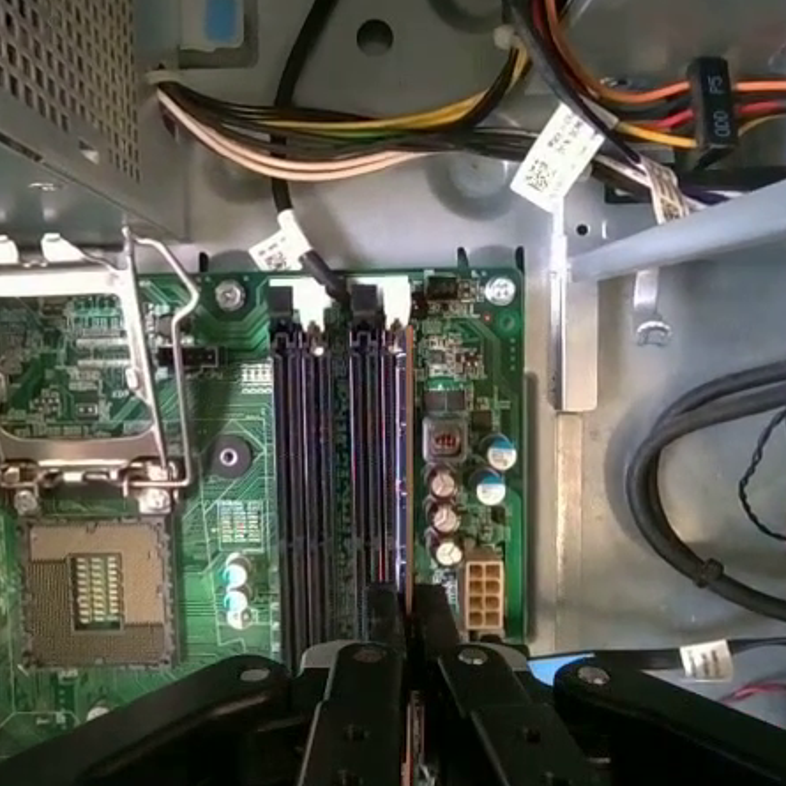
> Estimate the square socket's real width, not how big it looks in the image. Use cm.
4 cm
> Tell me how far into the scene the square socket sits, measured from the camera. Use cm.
19 cm
